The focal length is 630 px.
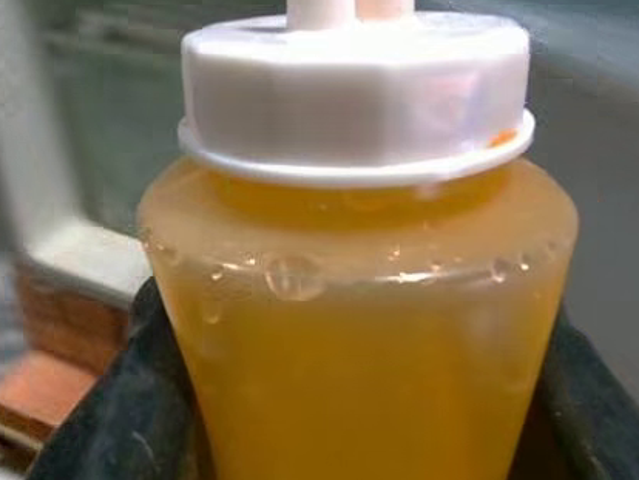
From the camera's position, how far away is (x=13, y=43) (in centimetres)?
58.1

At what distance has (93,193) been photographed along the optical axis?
69.6 cm

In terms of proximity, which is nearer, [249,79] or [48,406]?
[249,79]

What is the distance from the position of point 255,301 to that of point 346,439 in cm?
1.7

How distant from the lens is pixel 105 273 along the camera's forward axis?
2.212 ft

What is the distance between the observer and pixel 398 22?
6.2 cm

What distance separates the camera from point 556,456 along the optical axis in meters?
0.060

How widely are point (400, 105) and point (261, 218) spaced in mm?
17

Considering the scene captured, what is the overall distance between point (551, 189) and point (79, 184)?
69.3cm

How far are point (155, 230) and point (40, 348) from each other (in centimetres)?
81.9

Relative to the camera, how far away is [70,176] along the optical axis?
0.688m

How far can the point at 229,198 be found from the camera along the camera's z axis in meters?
0.063

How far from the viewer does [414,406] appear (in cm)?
5.9

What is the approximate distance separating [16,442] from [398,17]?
79.6 centimetres

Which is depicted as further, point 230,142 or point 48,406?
point 48,406

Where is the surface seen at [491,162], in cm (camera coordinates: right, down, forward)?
(1.6, -0.7, 6.0)

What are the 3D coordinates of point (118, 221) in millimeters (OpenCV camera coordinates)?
(-230, -21, 708)

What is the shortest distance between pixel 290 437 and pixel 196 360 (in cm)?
1.2

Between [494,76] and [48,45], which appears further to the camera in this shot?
[48,45]

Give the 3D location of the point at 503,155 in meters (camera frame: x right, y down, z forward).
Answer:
(0.018, -0.008, 0.061)

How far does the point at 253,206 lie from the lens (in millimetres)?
62
